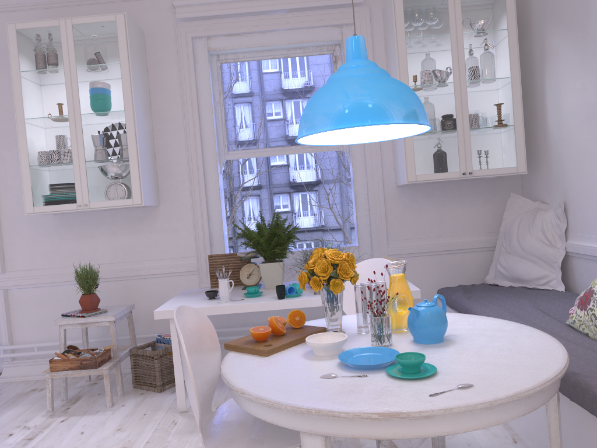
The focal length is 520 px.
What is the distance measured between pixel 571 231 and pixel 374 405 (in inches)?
97.8

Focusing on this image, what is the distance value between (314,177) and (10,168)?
4103mm

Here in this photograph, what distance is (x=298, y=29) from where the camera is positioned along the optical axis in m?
3.90

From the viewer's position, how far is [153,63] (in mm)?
3890

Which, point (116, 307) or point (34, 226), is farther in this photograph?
point (34, 226)

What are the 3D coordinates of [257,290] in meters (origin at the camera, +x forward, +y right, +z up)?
(3.12, -0.24, -0.40)

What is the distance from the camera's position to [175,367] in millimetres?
2977

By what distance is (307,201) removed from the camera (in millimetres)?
7254

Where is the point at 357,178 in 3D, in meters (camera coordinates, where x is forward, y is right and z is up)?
(3.94, 0.45, 0.34)

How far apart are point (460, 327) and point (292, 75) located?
2.66m

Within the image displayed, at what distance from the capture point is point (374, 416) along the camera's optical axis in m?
1.25

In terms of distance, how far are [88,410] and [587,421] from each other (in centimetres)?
272

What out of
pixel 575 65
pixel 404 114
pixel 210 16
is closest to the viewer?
pixel 404 114

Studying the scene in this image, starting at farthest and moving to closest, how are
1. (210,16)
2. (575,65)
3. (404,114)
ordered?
1. (210,16)
2. (575,65)
3. (404,114)

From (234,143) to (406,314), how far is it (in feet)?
8.10

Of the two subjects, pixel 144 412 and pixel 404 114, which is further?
pixel 144 412

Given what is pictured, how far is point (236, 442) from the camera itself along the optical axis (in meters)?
1.59

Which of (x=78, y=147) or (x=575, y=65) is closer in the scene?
(x=575, y=65)

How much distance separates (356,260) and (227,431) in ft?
7.82

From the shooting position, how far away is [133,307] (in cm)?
373

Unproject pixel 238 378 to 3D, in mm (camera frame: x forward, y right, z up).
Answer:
(1591, -184, -474)

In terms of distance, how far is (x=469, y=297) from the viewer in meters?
3.23

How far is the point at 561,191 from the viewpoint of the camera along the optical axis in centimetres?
331
